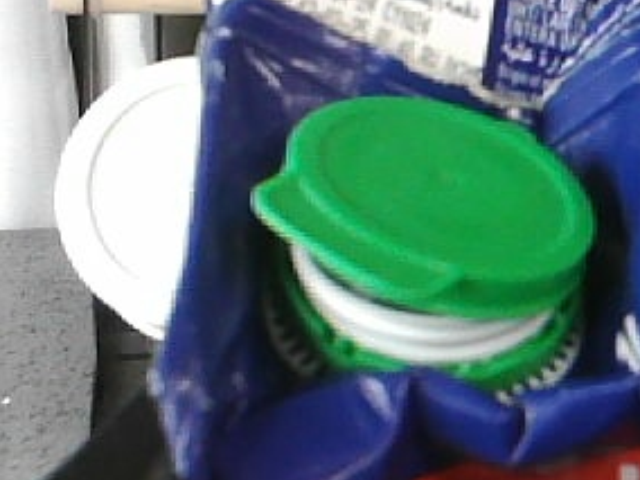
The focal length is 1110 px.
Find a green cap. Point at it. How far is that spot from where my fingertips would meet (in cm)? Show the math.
Where the fingertips would meet: at (460, 426), depth ~ 11.6 cm
Green cap: at (431, 201), depth ~ 10.1 cm
Forward = object depth - fingertip depth = 10.1 - 11.6 = -1.5 cm
Right of the fingertips ~ -0.3 cm
Down from the fingertips ~ -2.5 cm
Straight-line distance = sqrt(forward**2 + right**2 + down**2) = sqrt((-1.5)**2 + (-0.3)**2 + (-2.5)**2) = 2.9 cm
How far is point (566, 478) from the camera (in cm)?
8.8
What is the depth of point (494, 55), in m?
0.13
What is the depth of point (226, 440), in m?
0.09
